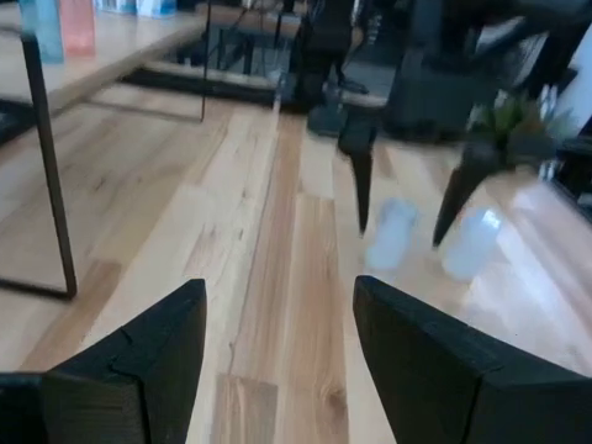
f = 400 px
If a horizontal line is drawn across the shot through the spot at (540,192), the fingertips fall below it.
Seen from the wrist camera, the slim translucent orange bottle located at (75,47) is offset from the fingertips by 13.8 cm to the left.
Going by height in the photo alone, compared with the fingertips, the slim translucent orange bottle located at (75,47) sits higher.
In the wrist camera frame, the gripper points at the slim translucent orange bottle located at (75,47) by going up.
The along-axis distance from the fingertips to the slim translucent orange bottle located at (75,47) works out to 23.1 cm.
